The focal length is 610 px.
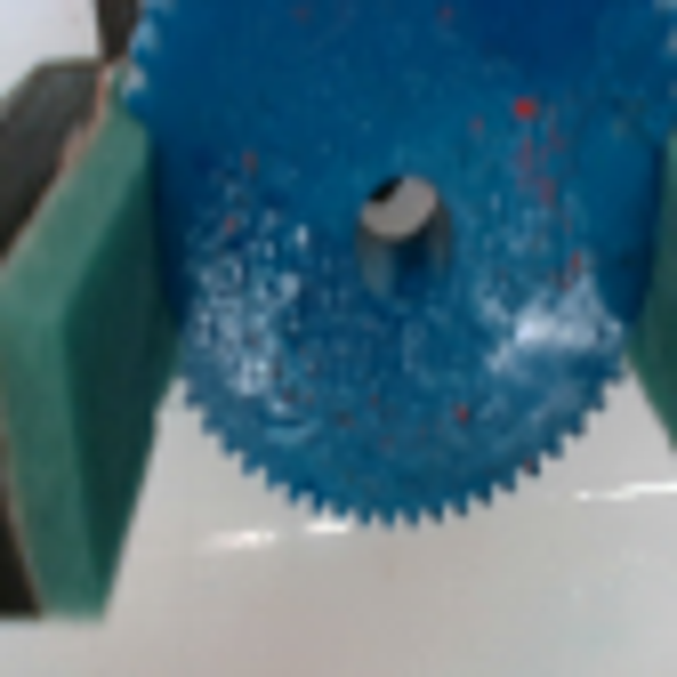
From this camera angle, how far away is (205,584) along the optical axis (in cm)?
41.0

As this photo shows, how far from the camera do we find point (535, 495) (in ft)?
1.28

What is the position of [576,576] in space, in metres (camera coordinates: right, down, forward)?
(0.162, 0.164, 0.392)

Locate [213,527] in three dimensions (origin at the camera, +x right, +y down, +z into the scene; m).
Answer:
(-0.086, 0.127, 0.396)

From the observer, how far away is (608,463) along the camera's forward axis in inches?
15.22

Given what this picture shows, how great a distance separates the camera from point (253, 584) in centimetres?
40.8

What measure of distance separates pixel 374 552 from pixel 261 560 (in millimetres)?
78

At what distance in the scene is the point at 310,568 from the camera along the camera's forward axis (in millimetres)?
404

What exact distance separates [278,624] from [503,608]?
0.519 ft

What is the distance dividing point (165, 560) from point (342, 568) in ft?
0.41

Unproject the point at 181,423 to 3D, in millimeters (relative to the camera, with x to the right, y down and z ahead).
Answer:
(-100, 52, 371)

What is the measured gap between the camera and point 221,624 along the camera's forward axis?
0.41 metres

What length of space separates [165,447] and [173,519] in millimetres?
56

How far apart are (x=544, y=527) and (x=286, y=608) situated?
7.39 inches

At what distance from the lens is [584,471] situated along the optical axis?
38.7 centimetres

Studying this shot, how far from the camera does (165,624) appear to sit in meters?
0.42

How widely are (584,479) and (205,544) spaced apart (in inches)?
10.26

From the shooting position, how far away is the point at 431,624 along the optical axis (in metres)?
0.40
